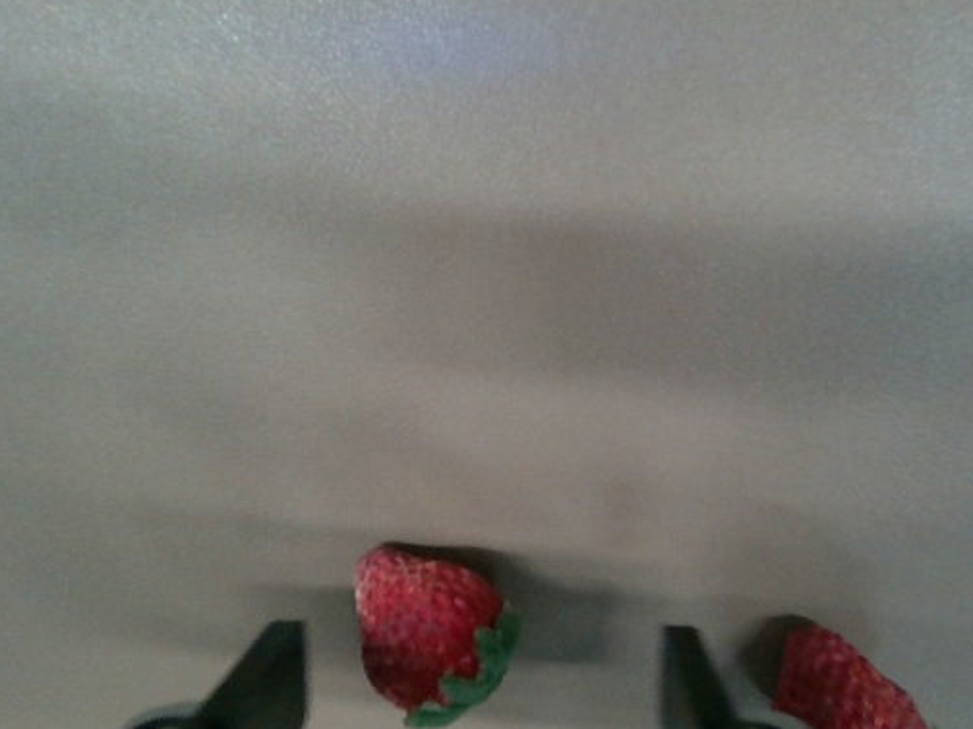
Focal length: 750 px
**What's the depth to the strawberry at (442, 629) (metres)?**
0.146 metres.

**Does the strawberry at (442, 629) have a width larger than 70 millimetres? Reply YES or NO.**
NO.

